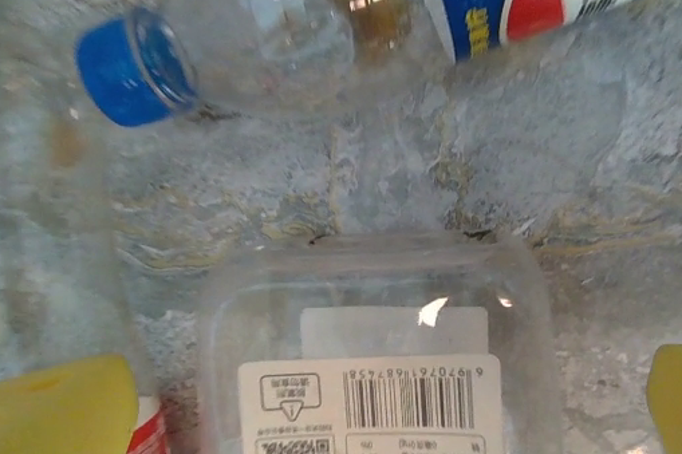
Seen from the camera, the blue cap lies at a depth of 14 cm.
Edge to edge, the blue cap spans 3 cm.
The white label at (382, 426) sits 12 cm from the camera.
